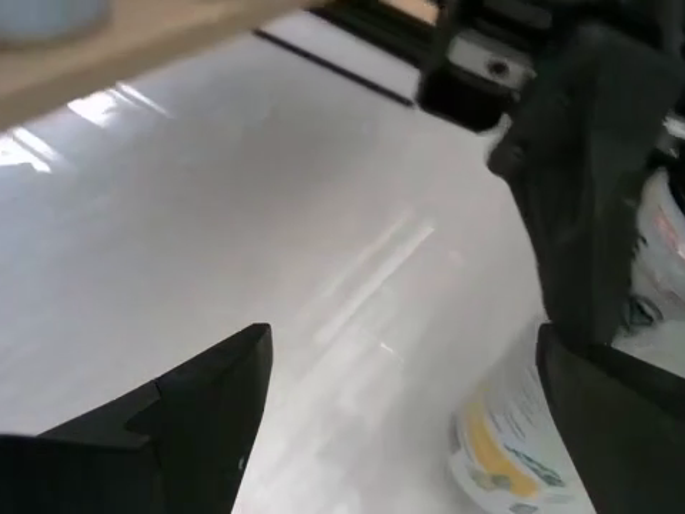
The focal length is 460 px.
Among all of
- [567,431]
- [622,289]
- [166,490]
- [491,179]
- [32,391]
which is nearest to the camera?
[166,490]

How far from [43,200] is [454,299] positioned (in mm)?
270

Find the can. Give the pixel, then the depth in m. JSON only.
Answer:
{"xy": [513, 443], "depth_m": 0.170}

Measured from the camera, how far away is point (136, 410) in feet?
0.216

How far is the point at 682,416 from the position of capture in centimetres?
6.1

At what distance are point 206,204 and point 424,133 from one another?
0.206m

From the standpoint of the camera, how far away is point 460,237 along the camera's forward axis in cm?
33.3

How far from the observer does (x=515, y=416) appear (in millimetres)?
167

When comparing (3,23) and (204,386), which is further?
(3,23)

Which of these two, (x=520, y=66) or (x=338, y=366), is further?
(x=338, y=366)

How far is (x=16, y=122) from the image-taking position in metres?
0.132

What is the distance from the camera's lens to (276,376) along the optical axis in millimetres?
244

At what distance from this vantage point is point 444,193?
0.363m

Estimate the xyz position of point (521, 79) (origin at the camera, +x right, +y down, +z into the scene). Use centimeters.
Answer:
(5.2, -5.1, 13.1)

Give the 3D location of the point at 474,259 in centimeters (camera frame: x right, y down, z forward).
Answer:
(9.3, 0.1, 32.1)

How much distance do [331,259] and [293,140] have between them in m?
0.126

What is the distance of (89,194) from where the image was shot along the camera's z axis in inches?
12.13

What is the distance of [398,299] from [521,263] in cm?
10.1
